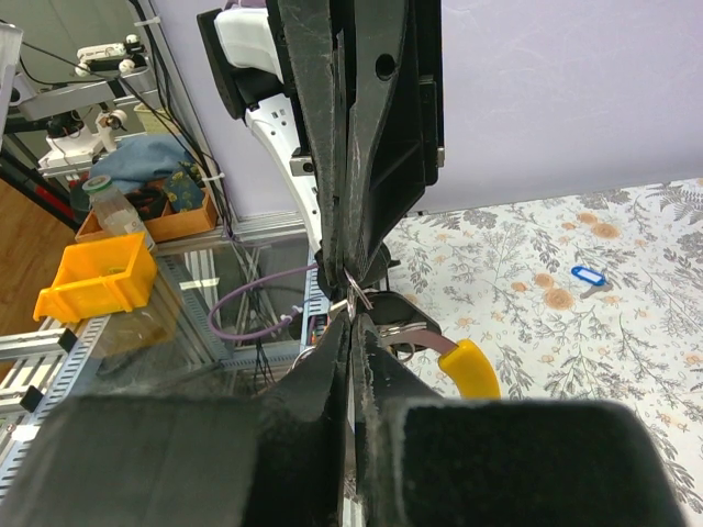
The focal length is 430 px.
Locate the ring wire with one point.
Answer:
(353, 300)

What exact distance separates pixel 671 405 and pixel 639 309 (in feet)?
0.470

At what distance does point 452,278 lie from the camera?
0.661 metres

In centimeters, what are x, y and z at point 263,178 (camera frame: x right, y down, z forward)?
(-17.6, -17.2, 81.8)

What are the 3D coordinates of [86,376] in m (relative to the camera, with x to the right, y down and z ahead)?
(-0.395, 0.158, 0.624)

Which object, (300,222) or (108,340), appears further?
(300,222)

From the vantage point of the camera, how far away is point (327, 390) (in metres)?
0.082

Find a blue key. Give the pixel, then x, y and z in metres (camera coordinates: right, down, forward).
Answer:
(588, 277), at (0.337, 0.012, 0.618)

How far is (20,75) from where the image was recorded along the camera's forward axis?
61.5 cm

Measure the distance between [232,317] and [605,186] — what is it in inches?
29.42

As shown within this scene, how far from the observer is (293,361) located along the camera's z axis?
58.9cm

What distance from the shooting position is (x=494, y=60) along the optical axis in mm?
686

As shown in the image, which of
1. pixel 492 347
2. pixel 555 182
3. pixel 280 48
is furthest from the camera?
pixel 555 182

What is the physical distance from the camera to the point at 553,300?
23.58 inches

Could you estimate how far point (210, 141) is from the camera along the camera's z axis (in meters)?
0.760

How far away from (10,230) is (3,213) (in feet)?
0.266

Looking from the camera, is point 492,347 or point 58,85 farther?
point 58,85

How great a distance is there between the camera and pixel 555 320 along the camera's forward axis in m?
0.572

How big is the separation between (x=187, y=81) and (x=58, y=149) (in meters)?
0.741
